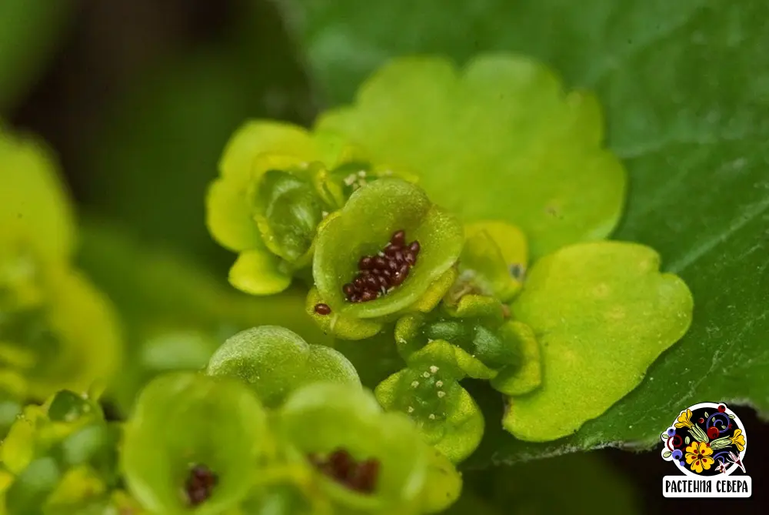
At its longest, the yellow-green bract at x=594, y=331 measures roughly 1 centimeter.
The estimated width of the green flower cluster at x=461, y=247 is 2 centimeters.
